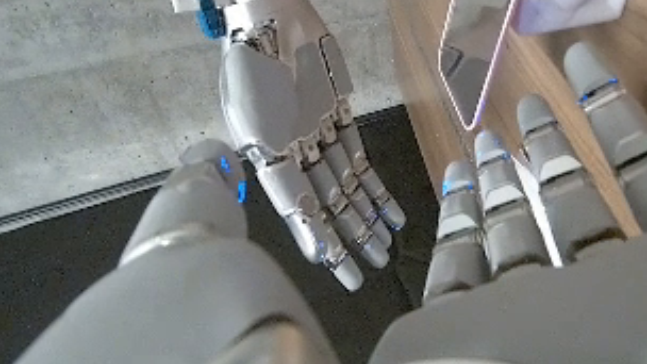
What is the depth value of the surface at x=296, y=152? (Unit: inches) 12.6
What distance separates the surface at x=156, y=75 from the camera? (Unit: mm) 1039
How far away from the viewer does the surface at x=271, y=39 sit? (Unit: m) 0.323
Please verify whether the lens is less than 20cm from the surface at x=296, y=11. Nope.
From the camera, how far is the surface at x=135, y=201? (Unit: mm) 1089
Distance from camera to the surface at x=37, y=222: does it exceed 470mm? Yep.
